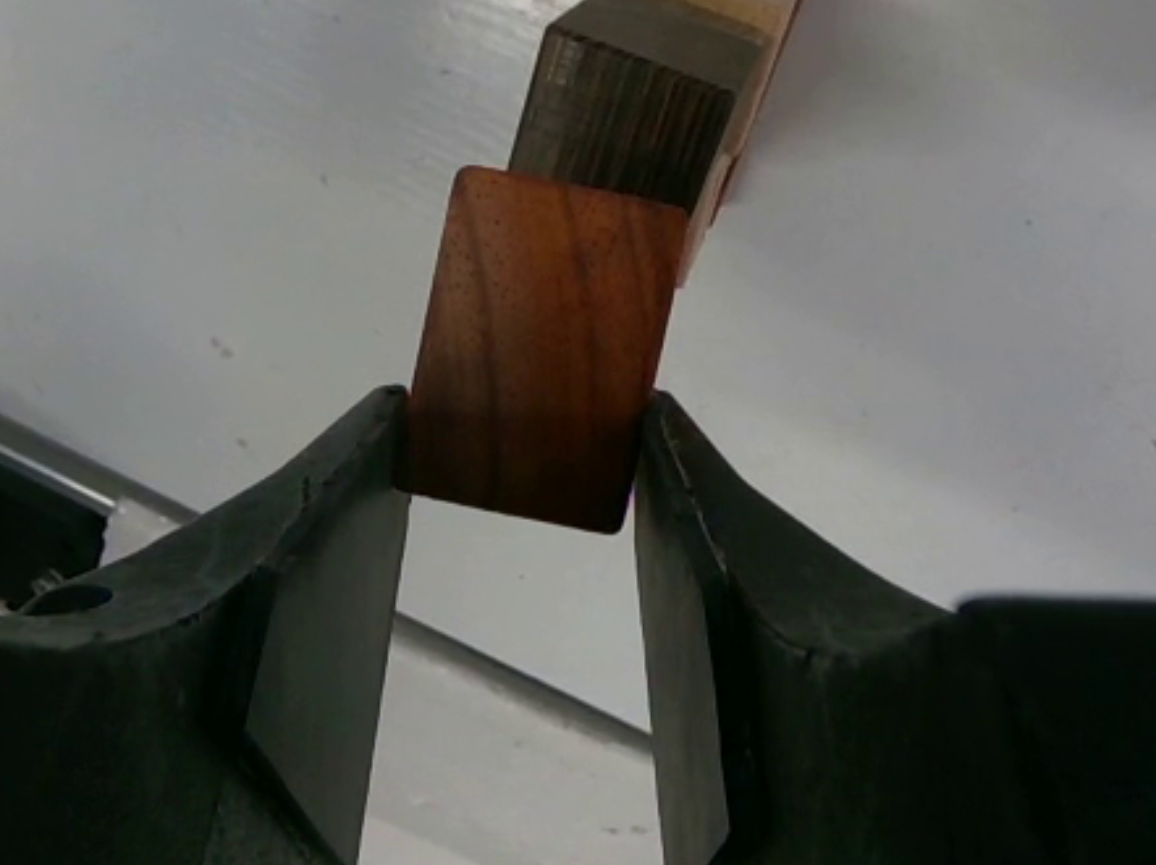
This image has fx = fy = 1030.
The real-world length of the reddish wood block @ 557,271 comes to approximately 4.3 cm.
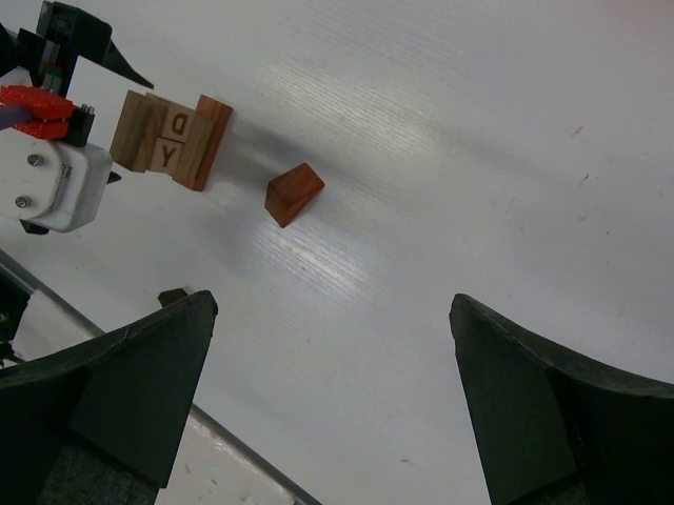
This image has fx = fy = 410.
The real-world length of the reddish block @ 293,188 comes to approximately 5.5 cm.
